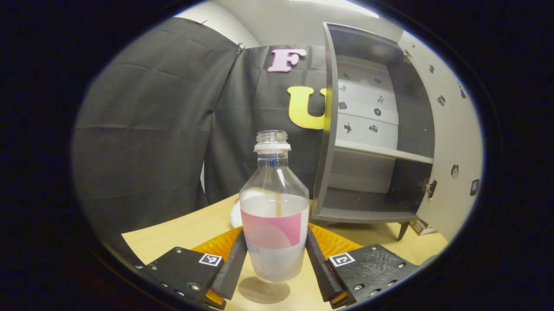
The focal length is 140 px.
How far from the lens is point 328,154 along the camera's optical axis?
0.293 m

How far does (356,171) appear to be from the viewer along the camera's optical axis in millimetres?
528

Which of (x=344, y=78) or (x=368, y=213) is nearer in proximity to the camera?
(x=368, y=213)

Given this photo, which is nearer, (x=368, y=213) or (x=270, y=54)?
(x=368, y=213)

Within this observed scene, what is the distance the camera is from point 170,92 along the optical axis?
55.2 centimetres

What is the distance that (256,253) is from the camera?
95 mm

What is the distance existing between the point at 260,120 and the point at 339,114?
50.8 centimetres

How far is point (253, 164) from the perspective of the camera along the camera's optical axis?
0.922 m

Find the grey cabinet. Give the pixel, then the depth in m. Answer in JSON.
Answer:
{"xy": [372, 151], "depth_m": 0.279}

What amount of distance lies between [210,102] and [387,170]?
3.938 ft

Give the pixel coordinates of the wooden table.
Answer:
[173,238]

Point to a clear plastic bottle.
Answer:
[275, 207]

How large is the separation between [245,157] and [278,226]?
2.842 feet

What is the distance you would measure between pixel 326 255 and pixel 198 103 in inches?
40.81

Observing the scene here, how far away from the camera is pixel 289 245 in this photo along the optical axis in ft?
0.299

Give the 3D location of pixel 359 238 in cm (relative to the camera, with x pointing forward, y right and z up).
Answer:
(35.3, 30.6, -33.8)

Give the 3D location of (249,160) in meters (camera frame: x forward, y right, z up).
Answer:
(0.924, -0.178, -0.024)

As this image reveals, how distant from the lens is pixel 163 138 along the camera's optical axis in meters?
0.595

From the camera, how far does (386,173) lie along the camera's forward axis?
0.487m

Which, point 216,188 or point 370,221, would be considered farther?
point 216,188
